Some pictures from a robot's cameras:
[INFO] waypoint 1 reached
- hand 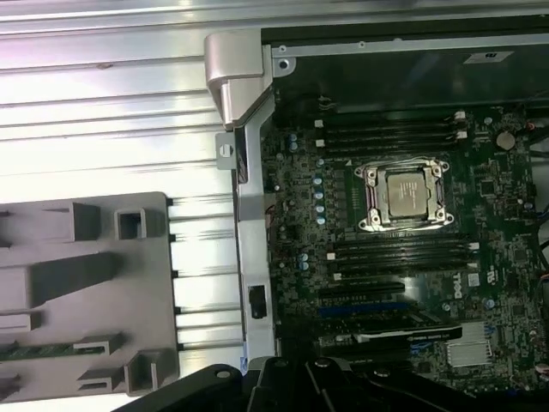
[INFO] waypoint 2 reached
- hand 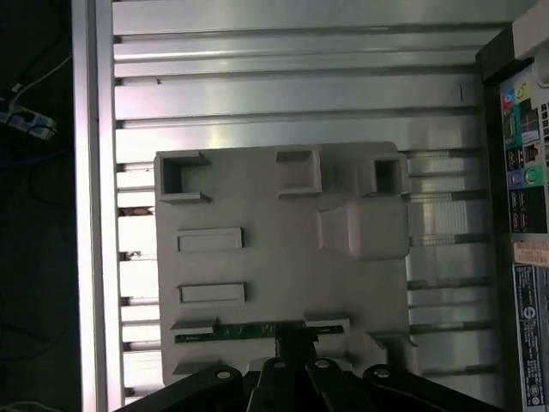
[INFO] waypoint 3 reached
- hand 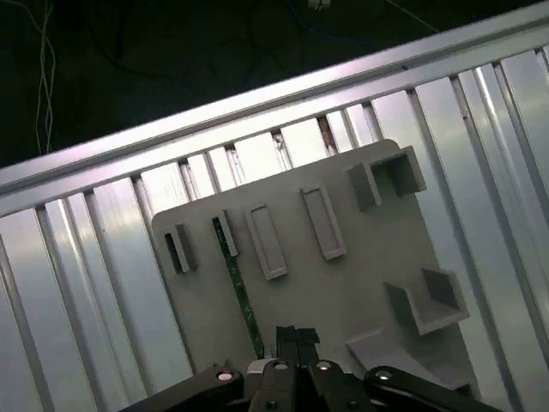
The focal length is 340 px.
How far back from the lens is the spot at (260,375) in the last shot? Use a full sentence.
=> The depth of the spot at (260,375) in the last shot is 11.2 cm.
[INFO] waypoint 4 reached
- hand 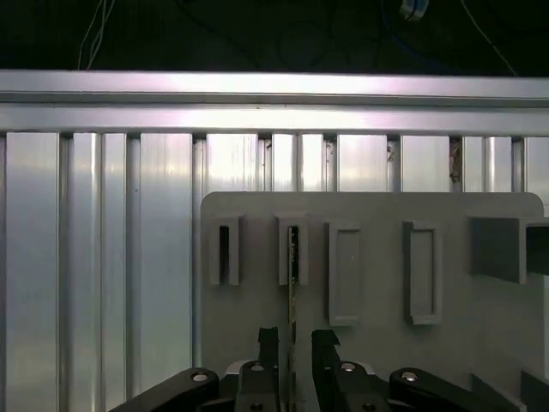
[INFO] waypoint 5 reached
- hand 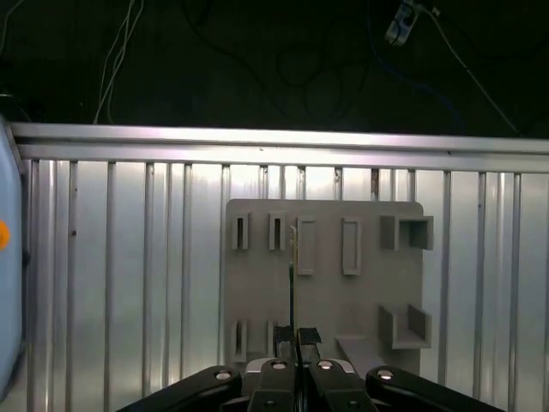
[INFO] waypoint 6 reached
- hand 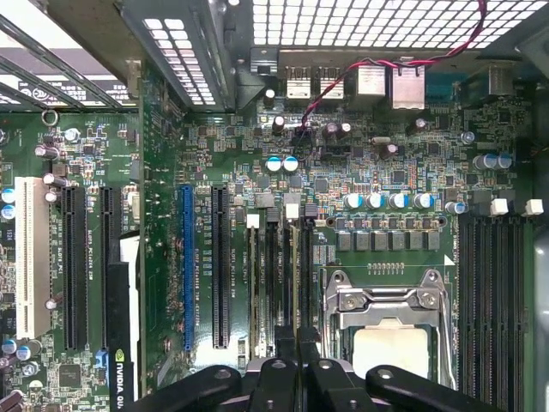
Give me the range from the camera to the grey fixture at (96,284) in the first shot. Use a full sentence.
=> The scene depth at the grey fixture at (96,284) in the first shot is 33.4 cm.
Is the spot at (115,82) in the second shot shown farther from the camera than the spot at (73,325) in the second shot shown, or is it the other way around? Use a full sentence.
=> Out of the spot at (115,82) in the second shot shown and the spot at (73,325) in the second shot shown, the one further from the camera is the spot at (73,325) in the second shot shown.
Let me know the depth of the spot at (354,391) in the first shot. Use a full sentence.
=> In camera coordinates, the spot at (354,391) in the first shot has a depth of 9.4 cm.
